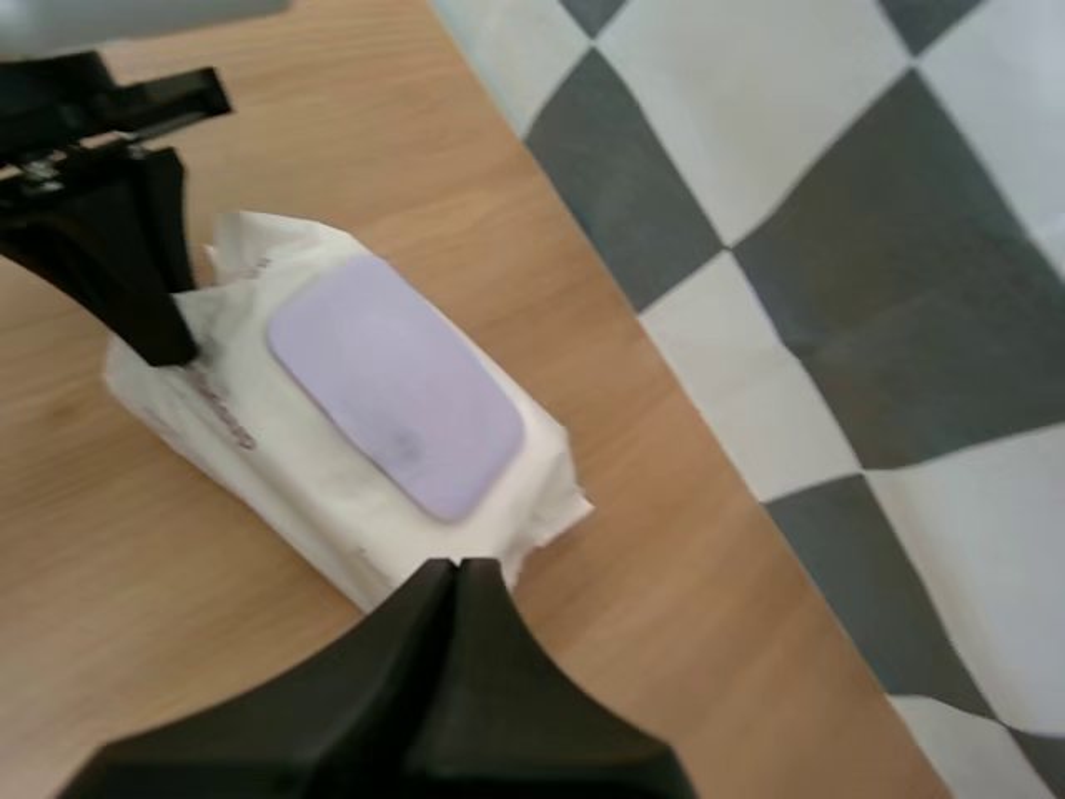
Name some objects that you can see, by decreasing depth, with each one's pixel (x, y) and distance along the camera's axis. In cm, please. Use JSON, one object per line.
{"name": "checkered cloth", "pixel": [839, 225], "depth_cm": 31.3}
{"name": "white wet wipes pack", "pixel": [237, 413], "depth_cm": 25.8}

